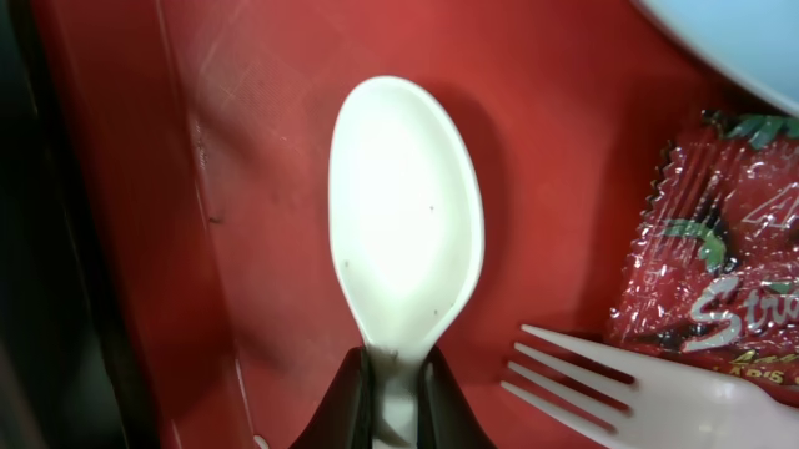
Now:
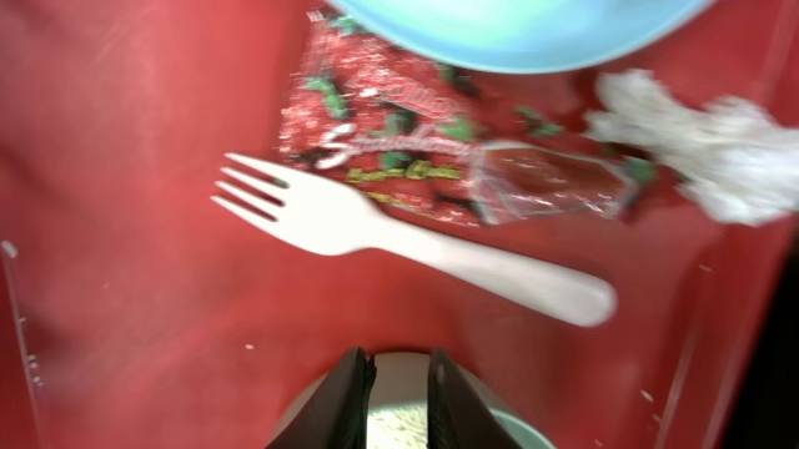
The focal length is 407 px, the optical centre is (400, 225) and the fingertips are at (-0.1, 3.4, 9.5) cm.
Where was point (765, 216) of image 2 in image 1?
out of view
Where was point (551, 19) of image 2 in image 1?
out of view
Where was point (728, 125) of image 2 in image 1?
out of view
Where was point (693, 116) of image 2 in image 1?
out of view
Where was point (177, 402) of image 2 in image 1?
out of view
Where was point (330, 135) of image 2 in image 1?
[704, 300]
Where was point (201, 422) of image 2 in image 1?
out of view
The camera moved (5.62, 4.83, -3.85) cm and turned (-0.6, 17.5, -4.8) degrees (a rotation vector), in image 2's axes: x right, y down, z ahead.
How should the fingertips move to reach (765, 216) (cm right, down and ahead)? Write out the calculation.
Same point in image 1: out of view, so can't triangulate
Estimated depth ≈ 14.2 cm
Right of the camera ≈ 13.0 cm
Down from the camera ≈ -0.3 cm
Offset = (right, down, depth) − fingertips = (13.0, -0.3, 14.2) − (-0.1, 3.4, 9.5) = (13.1, -3.7, 4.7) cm
Between the fingers? no
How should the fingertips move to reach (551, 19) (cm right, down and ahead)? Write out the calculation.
Same point in image 1: out of view, so can't triangulate
Estimated depth ≈ 12.7 cm
Right of the camera = (x − centre x) × depth / focal length = (551 − 400) × 12.7 / 407 = 4.7 cm
Down from the camera = (y − centre y) × depth / focal length = (19 − 225) × 12.7 / 407 = -6.4 cm
Offset = (right, down, depth) − fingertips = (4.7, -6.4, 12.7) − (-0.1, 3.4, 9.5) = (4.8, -9.8, 3.2) cm
Between the fingers? no
